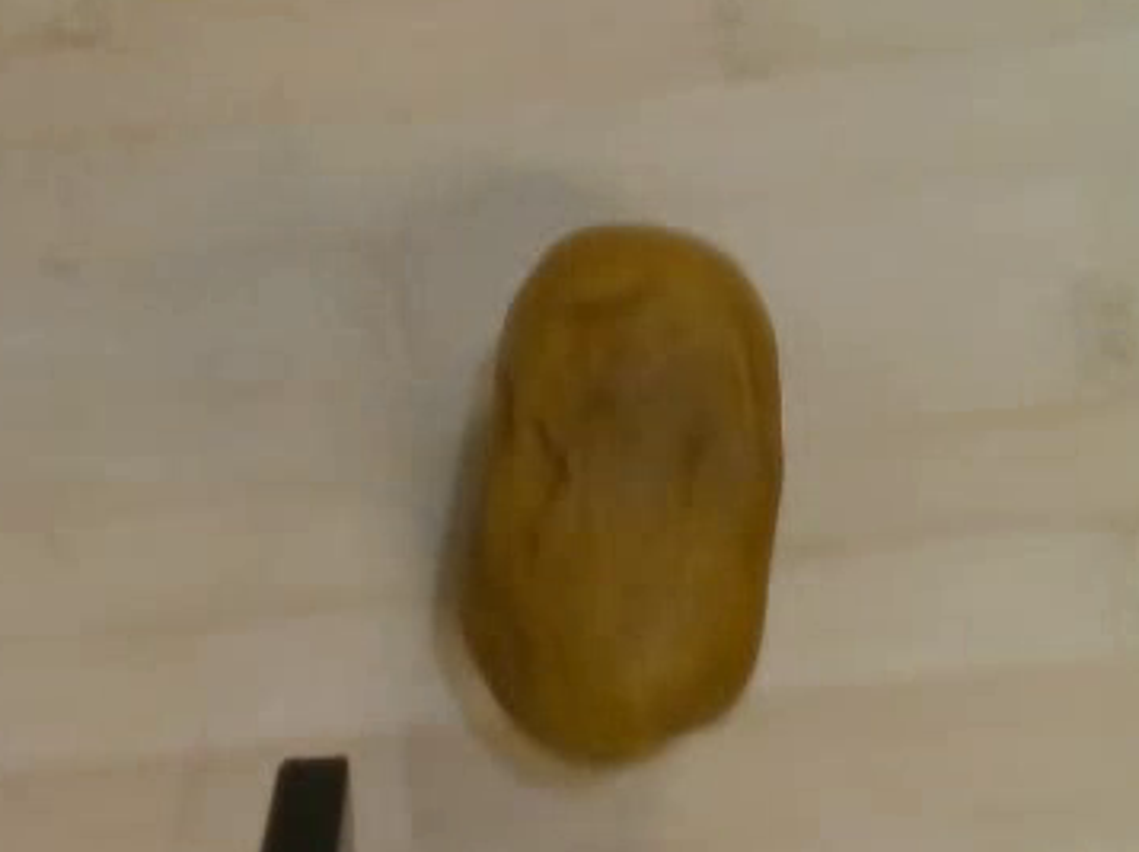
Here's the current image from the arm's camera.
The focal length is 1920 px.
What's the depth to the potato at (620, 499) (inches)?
12.3 in
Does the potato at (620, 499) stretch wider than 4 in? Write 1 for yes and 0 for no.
0
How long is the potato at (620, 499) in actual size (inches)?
3.6 in
